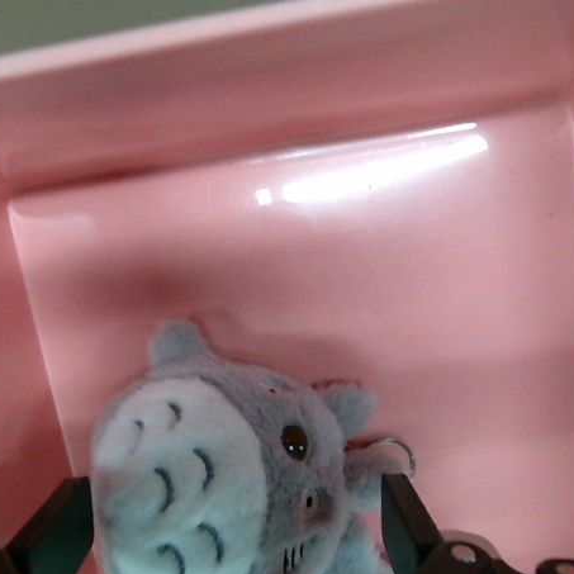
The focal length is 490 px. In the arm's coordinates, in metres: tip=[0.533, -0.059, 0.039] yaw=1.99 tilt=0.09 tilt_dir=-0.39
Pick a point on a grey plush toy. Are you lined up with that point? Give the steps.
Grey plush toy: at (229, 487)
Where the gripper would land: (236, 484)
Error right in the image ≈ 0.001 m
Error up in the image ≈ 0.015 m
Image right, in the arm's axes = (cos(yaw), sin(yaw)) = (cos(1.99), sin(1.99)) = (-0.407, 0.913)
Image up, in the arm's axes = (-sin(yaw), cos(yaw)) = (-0.913, -0.407)
Move = error right · image right + error up · image up = 0.001 · (-0.407, 0.913) + 0.015 · (-0.913, -0.407) = (-0.014, -0.005) m
Target = tip + move = (0.533, -0.059) + (-0.014, -0.005) = (0.519, -0.064) m
Distance to move = √((-0.014)² + (-0.005)²) = 0.015 m
Lined up (within 0.02 m)? 0.015 < 0.02, so yes
